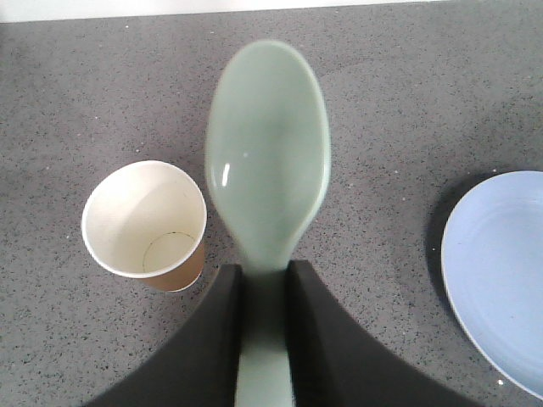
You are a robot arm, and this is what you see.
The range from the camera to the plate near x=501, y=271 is 41 cm.
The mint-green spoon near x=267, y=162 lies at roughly 12 cm from the camera.
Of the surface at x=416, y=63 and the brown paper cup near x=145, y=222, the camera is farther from the surface at x=416, y=63.
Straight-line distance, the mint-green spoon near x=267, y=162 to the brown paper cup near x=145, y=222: 29 cm.
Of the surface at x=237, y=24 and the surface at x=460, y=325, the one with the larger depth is the surface at x=237, y=24.
